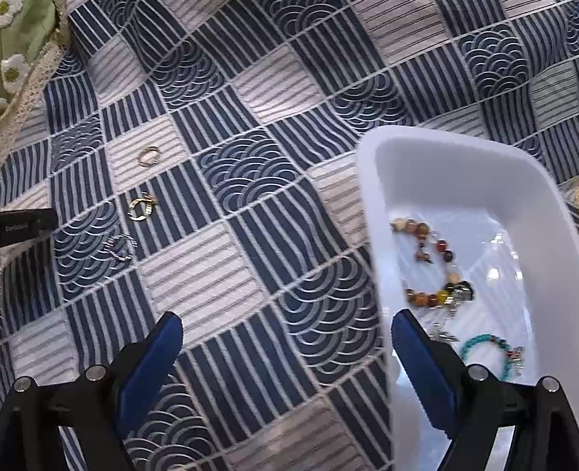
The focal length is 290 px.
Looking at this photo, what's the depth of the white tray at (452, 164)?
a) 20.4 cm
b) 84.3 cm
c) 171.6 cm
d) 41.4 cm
a) 20.4 cm
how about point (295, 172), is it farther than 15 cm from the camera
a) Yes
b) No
a) Yes
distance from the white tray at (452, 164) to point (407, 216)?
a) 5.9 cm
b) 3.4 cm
a) 5.9 cm
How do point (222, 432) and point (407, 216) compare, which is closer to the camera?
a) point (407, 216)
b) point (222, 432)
b) point (222, 432)
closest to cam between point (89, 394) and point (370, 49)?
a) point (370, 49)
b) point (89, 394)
b) point (89, 394)
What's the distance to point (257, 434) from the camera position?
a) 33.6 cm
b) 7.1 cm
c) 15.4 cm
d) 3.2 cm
c) 15.4 cm
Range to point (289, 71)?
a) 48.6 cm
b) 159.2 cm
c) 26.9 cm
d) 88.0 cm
c) 26.9 cm
